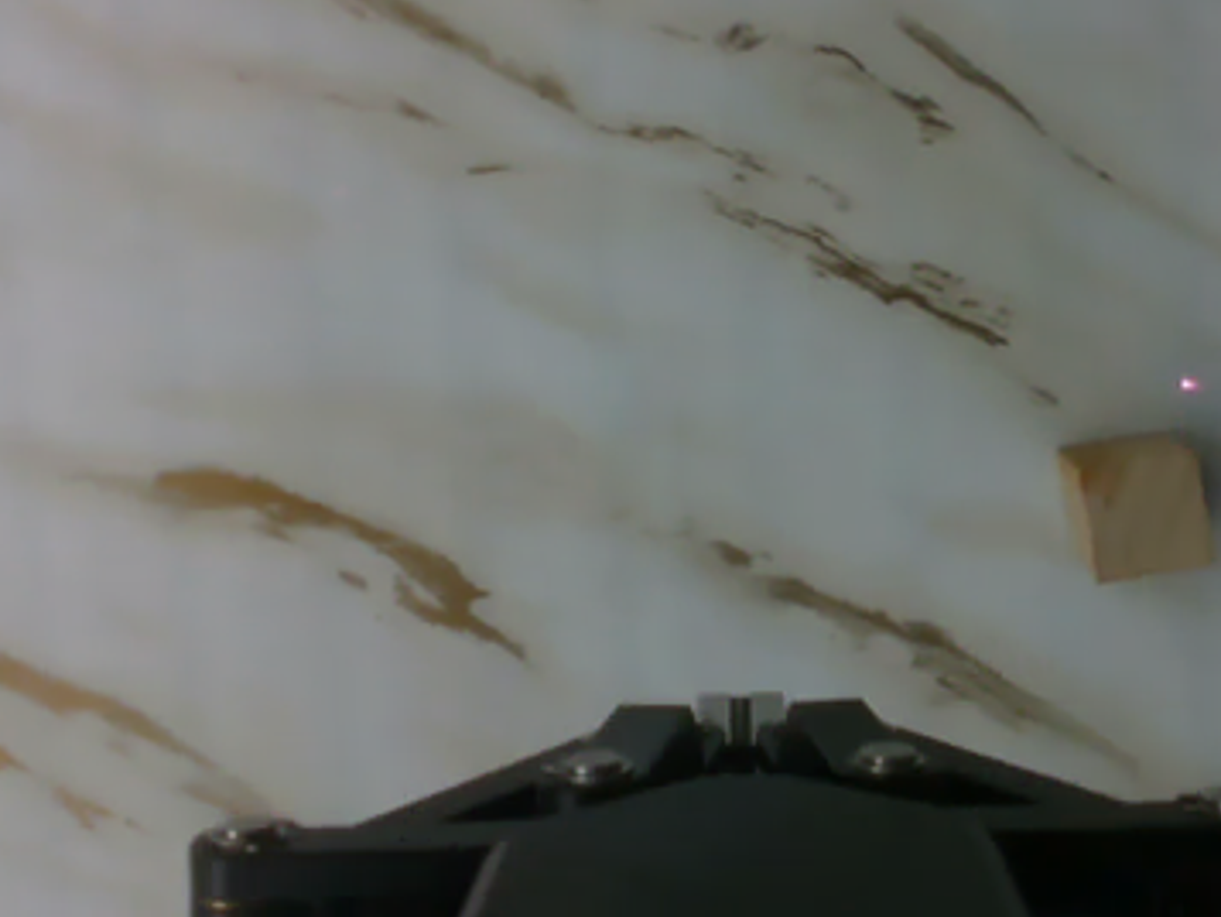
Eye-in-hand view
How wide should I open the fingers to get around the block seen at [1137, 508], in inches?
around 1.4 inches
